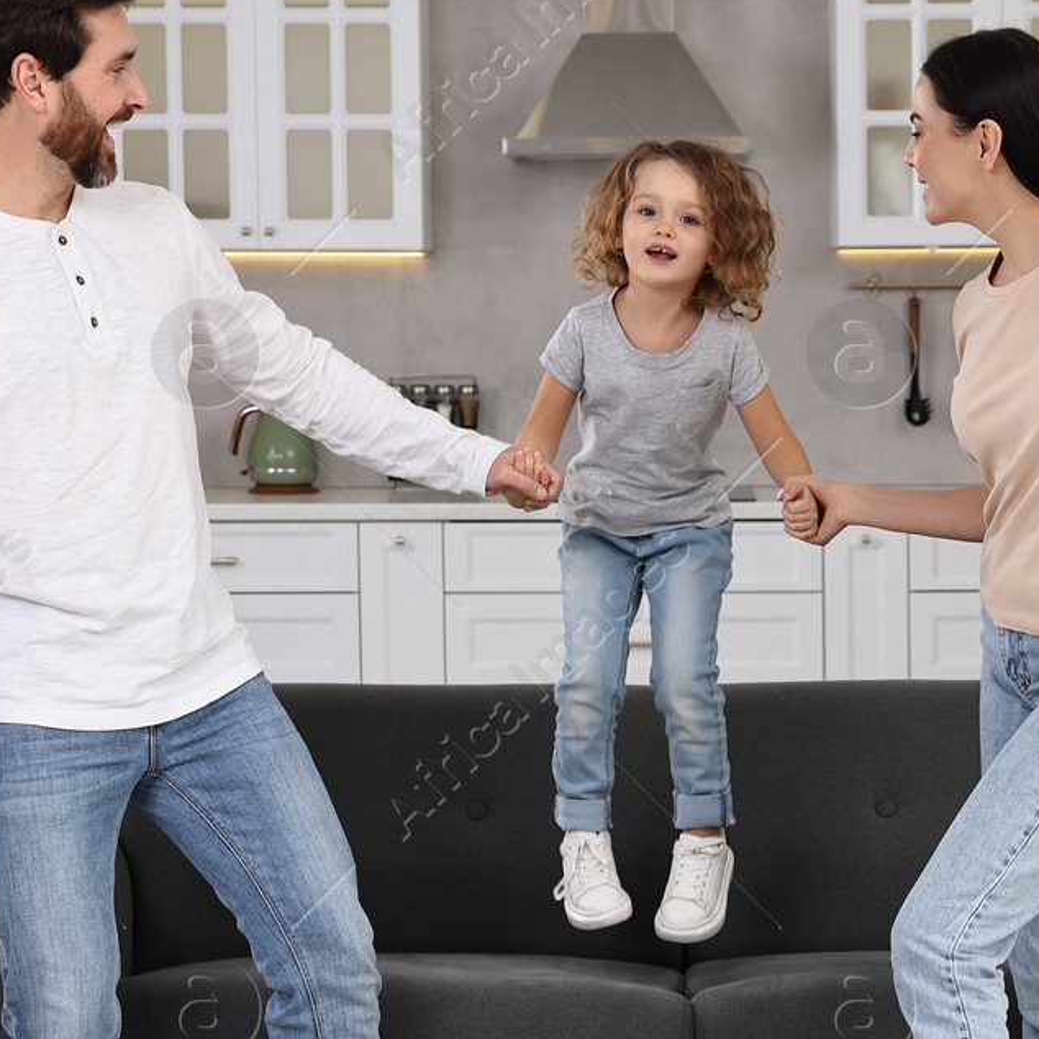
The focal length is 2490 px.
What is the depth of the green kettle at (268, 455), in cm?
615.6
